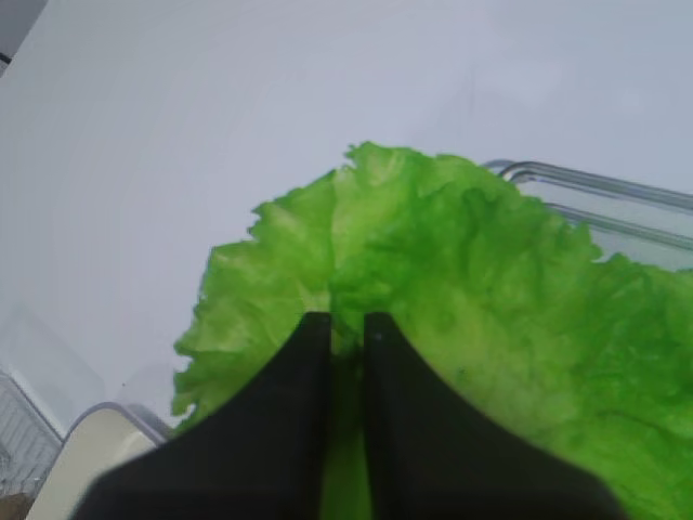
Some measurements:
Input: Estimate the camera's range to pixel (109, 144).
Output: Approx. 0.405 m
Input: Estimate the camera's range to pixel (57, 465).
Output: Approx. 0.258 m
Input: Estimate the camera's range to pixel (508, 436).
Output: Approx. 0.069 m
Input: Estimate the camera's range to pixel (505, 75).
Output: Approx. 0.244 m
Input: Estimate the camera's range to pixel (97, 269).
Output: Approx. 0.352 m
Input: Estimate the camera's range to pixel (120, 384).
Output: Approx. 0.299 m
